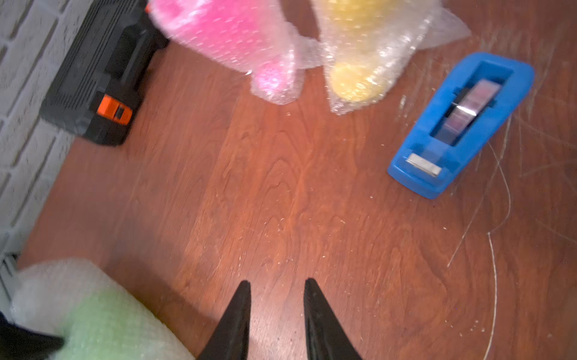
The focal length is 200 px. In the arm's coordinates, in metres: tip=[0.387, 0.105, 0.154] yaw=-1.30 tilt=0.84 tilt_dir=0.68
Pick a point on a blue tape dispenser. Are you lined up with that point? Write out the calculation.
Blue tape dispenser: at (462, 124)
Going straight down, the gripper lands at: (337, 264)
Error right in the image: about 0.116 m
Error up in the image: about 0.112 m
Image right, in the arm's axes = (cos(yaw), sin(yaw)) = (cos(-1.30), sin(-1.30)) = (0.267, -0.964)
Image up, in the arm's axes = (-sin(yaw), cos(yaw)) = (0.964, 0.267)
Move = error right * image right + error up * image up = 0.116 * (0.267, -0.964) + 0.112 * (0.964, 0.267) = (0.139, -0.082) m
Goal = tip + move = (0.387, 0.105) + (0.139, -0.082) = (0.526, 0.023) m
Distance to move = sqrt(0.139^2 + (-0.082)^2) = 0.161 m
Lined up (within 0.02 m)? 0.161 >= 0.02, so no
